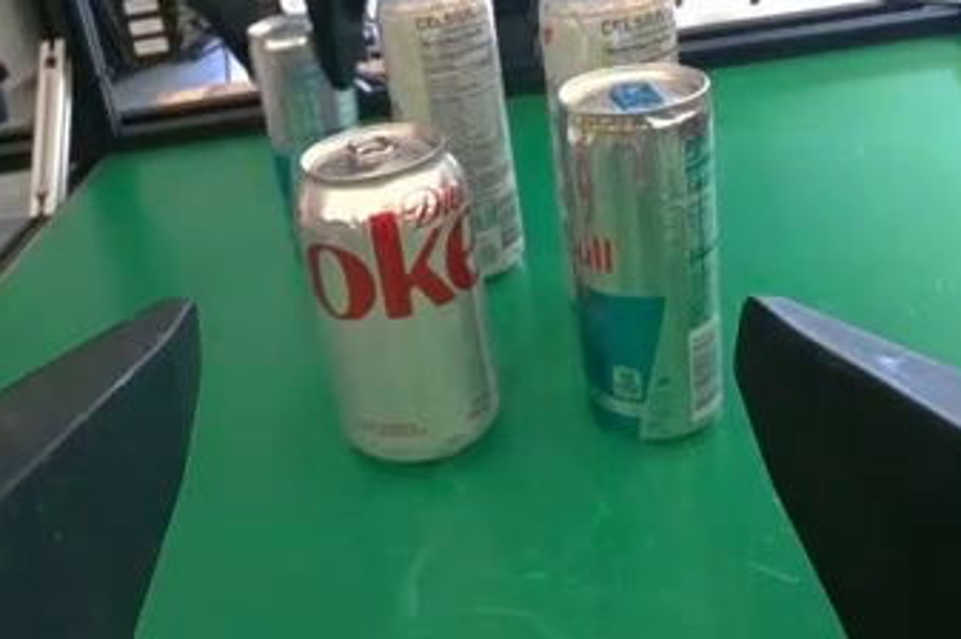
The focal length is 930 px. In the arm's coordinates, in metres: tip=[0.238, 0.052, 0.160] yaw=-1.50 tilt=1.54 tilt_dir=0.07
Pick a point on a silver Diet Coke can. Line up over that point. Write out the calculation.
Silver Diet Coke can: at (386, 195)
Where the gripper would land: below the image
Error right in the image ≈ -0.027 m
Error up in the image ≈ 0.210 m
Image right, in the arm's axes = (cos(yaw), sin(yaw)) = (cos(-1.50), sin(-1.50)) = (0.071, -0.997)
Image up, in the arm's axes = (-sin(yaw), cos(yaw)) = (0.997, 0.071)
Move = error right * image right + error up * image up = -0.027 * (0.071, -0.997) + 0.210 * (0.997, 0.071) = (0.207, 0.042) m
Target = tip + move = (0.238, 0.052) + (0.207, 0.042) = (0.445, 0.094) m
Distance to move = sqrt(0.207^2 + 0.042^2) = 0.211 m
Already lined up (within 0.02 m)? 0.211 >= 0.02, so no
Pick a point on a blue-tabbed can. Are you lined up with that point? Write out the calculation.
Blue-tabbed can: at (640, 192)
Where the gripper would land: below the image
Error right in the image ≈ 0.061 m
Error up in the image ≈ 0.203 m
Image right, in the arm's axes = (cos(yaw), sin(yaw)) = (cos(-1.50), sin(-1.50)) = (0.071, -0.997)
Image up, in the arm's axes = (-sin(yaw), cos(yaw)) = (0.997, 0.071)
Move = error right * image right + error up * image up = 0.061 * (0.071, -0.997) + 0.203 * (0.997, 0.071) = (0.207, -0.046) m
Target = tip + move = (0.238, 0.052) + (0.207, -0.046) = (0.445, 0.006) m
Distance to move = sqrt(0.207^2 + (-0.046)^2) = 0.212 m
Lined up (within 0.02 m)? 0.212 >= 0.02, so no
